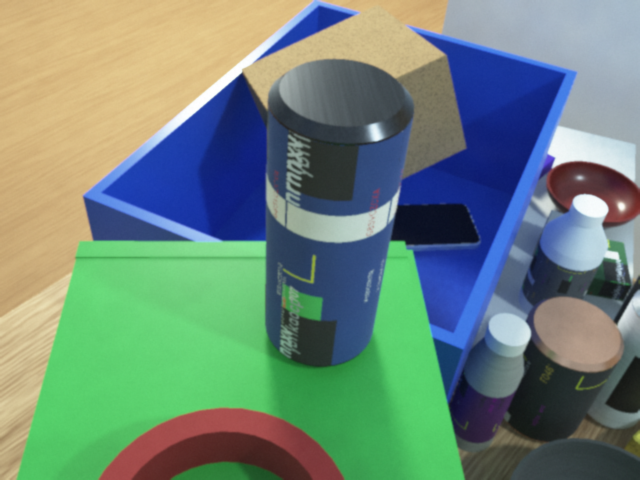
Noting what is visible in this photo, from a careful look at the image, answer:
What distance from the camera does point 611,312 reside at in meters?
0.693

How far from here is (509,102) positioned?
0.744 m

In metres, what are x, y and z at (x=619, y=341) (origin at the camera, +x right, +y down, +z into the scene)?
(0.229, 0.078, 0.523)

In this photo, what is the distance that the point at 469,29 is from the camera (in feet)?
3.576

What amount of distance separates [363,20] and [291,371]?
0.435 m

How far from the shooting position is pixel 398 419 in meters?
0.302

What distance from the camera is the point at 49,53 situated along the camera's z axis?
2201mm

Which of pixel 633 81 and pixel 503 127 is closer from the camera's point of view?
pixel 503 127

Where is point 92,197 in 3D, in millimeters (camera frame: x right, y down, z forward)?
(-171, -32, 514)

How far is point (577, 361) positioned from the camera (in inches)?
19.95

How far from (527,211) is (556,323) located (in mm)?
291

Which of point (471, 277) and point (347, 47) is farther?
point (471, 277)

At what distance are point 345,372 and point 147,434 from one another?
0.097 meters

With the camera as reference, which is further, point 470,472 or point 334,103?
point 470,472

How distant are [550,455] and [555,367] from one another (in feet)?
0.234

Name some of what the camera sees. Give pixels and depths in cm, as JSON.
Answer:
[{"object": "bottle", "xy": [489, 382], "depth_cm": 50.5}]

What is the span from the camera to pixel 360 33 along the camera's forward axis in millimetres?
635

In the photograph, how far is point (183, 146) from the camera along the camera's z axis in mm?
607
